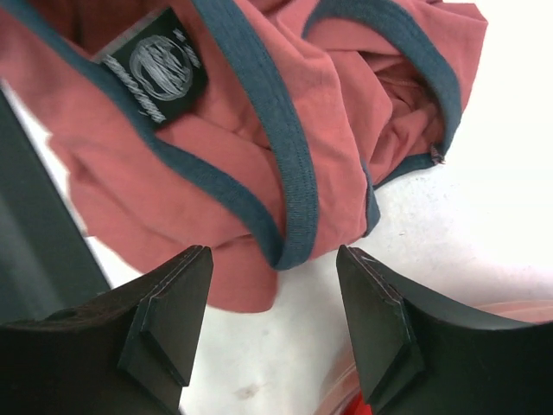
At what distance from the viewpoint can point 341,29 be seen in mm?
162

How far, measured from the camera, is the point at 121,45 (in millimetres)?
151

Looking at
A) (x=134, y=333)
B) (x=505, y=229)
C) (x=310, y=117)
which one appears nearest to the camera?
(x=134, y=333)

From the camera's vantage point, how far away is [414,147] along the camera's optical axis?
23.8 cm

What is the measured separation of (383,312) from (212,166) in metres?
0.116

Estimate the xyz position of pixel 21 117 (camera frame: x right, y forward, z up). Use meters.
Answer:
(-0.182, 0.241, 0.064)

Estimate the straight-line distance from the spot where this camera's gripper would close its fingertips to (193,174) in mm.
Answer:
59

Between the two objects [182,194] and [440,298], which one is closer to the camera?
[440,298]

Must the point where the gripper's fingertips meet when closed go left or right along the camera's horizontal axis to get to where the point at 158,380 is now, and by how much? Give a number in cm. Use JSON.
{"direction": "left", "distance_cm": 2.8}

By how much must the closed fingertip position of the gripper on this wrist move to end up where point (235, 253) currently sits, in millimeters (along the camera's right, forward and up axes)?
(-21, 58, -10)

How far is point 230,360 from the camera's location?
27.2cm

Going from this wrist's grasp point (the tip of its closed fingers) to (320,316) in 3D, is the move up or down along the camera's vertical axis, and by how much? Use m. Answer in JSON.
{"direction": "down", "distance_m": 0.068}

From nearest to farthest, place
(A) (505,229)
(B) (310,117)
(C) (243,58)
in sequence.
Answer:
(C) (243,58)
(B) (310,117)
(A) (505,229)

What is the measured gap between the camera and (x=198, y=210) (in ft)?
0.621

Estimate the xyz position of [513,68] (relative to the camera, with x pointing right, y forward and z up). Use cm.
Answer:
(17.3, 24.4, 10.0)

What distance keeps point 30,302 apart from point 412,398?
290 millimetres

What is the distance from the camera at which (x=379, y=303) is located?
9.7 cm

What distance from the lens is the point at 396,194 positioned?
25.5 cm

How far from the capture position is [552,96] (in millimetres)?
247

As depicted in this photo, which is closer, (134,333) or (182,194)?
(134,333)

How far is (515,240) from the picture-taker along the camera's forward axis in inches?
10.33

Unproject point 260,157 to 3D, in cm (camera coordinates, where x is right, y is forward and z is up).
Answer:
(-0.7, 17.7, 2.5)

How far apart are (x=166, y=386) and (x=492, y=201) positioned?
0.855 ft

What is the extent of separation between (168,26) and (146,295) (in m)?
0.124

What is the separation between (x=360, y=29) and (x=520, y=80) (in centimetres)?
15.9

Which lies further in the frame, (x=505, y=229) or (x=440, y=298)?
(x=505, y=229)

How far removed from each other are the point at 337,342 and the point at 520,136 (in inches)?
8.29
